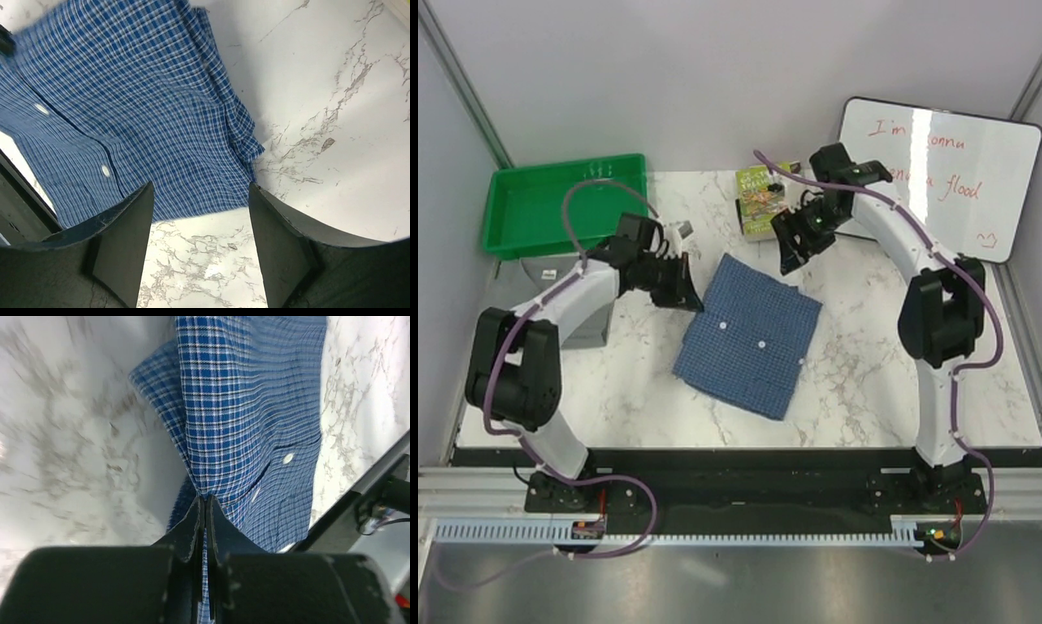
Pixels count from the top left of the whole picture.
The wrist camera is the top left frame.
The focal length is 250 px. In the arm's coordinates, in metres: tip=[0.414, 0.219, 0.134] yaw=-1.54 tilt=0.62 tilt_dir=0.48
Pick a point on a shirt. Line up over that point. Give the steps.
Shirt: pixel (128, 96)
Going straight down, the gripper lands at: (230, 147)
Error right in the image ≈ -0.091 m
Error up in the image ≈ 0.047 m
Image right, in the arm's axes = (cos(yaw), sin(yaw)) = (cos(-1.54), sin(-1.54)) = (0.031, -1.000)
Image up, in the arm's axes = (-sin(yaw), cos(yaw)) = (1.000, 0.031)
Move = error right · image right + error up · image up = -0.091 · (0.031, -1.000) + 0.047 · (1.000, 0.031) = (0.044, 0.092) m
Target = tip + move = (0.414, 0.219) + (0.044, 0.092) = (0.458, 0.311) m
Distance to move = √(0.044² + 0.092²) = 0.102 m
Lined up before moving (within 0.02 m)? 0.102 ≥ 0.02, so no
